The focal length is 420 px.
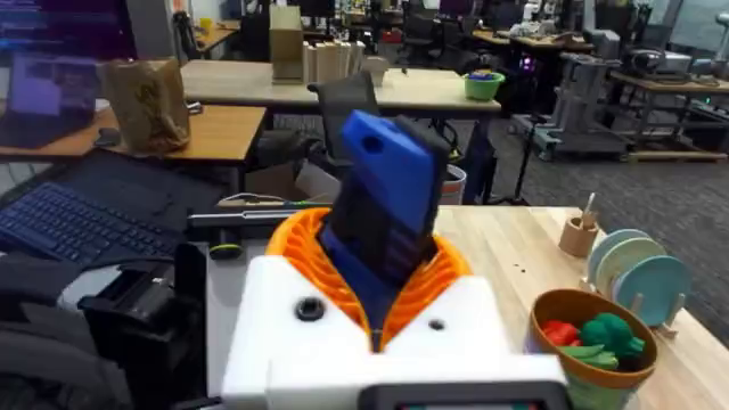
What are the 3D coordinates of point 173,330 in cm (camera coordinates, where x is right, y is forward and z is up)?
(-15.3, 32.6, -10.4)

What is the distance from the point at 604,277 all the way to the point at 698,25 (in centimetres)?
569.1

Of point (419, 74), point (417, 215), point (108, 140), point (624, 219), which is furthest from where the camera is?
point (419, 74)

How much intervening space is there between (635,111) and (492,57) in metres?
1.559

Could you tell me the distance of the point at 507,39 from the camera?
4.746 metres

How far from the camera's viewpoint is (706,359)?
0.588 m

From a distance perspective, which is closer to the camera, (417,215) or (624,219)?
(417,215)

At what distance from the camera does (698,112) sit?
421.3 cm

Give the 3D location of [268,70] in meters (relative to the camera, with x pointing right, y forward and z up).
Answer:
(-0.661, 2.727, 0.844)

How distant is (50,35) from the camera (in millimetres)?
1609

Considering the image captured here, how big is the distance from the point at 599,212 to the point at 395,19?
3861mm

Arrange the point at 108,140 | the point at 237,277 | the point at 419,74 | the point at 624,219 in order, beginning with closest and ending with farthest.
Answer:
the point at 237,277
the point at 108,140
the point at 624,219
the point at 419,74

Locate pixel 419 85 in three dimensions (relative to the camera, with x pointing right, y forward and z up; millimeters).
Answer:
(360, 2980, 807)

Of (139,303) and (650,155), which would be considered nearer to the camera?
(139,303)

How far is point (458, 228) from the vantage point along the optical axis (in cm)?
86.9

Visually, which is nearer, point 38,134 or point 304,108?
point 38,134

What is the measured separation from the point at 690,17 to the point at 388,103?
4.505 metres

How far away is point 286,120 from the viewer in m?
3.984

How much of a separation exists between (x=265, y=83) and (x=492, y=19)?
405.1cm

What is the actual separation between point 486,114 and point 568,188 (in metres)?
1.211

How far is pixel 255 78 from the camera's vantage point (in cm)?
250.0

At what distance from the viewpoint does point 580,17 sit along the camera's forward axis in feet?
14.523

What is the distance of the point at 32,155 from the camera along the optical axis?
4.478 ft
